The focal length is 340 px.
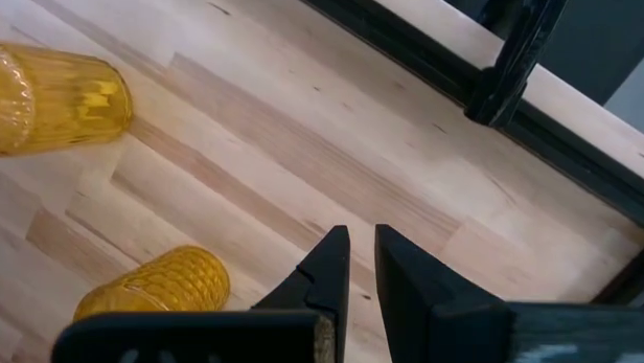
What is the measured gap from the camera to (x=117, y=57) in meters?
0.24

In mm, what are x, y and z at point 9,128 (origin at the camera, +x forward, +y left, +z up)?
(172, 156, 27)

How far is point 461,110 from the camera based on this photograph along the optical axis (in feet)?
0.69

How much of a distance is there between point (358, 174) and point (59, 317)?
0.956ft

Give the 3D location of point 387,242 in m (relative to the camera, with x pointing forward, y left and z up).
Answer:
(0.090, -0.017, -0.016)

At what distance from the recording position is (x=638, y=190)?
0.19m

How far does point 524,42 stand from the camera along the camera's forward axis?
0.529 feet

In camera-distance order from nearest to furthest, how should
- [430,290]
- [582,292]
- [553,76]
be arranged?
[430,290], [553,76], [582,292]

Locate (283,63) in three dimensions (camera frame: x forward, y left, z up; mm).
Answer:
(223, 25, 77)

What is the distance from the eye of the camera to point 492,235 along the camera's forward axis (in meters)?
0.22

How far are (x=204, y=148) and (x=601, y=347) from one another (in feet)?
0.79

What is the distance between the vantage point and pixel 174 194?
256 millimetres

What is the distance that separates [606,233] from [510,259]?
60mm

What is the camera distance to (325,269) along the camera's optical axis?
0.242 feet

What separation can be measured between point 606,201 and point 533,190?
0.04 metres

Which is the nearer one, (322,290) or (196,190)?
(322,290)

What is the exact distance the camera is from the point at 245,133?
23.7cm

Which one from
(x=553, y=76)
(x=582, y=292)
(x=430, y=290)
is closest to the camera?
(x=430, y=290)

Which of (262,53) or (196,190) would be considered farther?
(196,190)

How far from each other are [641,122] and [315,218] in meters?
0.21

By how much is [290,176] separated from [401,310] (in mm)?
172

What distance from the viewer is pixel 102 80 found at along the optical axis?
0.721 ft
